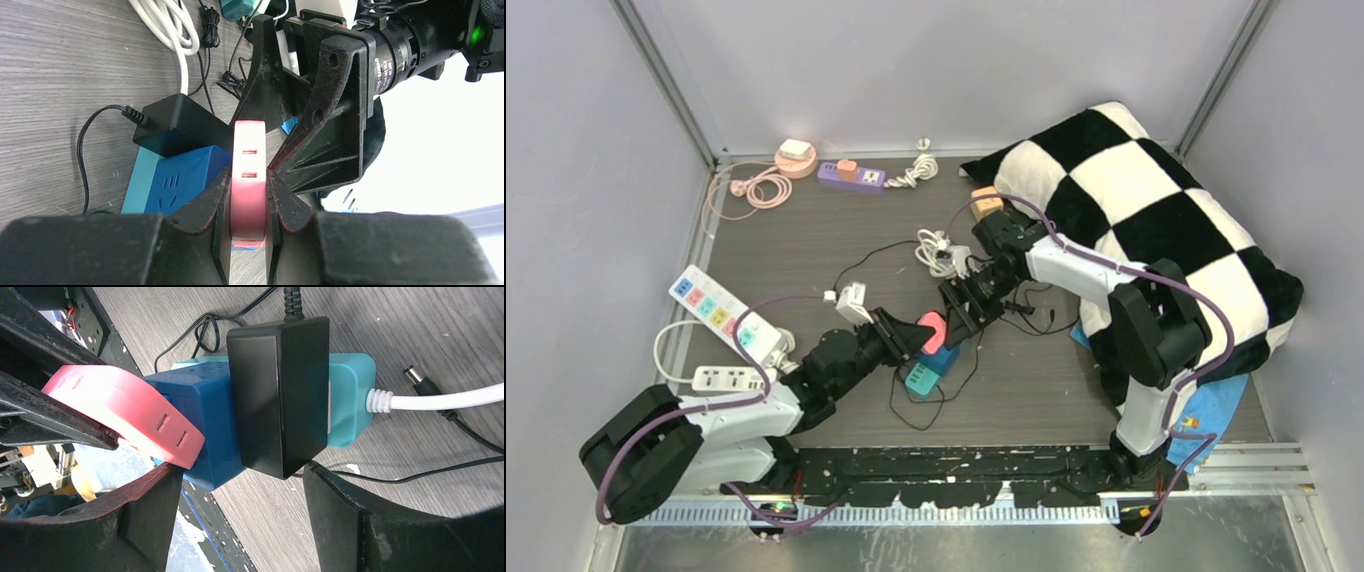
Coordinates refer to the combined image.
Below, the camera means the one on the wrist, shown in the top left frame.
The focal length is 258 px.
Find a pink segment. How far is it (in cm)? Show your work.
Location: (248, 161)
Opposite edges: (231, 184), (266, 184)
Span in the image = 266 − 231 = 35 px
Actual span ≈ 1.6 cm
Depth = focal length × actual span ÷ span in the image = 258 × 1.6 ÷ 35 = 11.8 cm
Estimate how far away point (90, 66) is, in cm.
20.1
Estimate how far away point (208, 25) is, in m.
0.317
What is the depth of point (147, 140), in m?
0.178
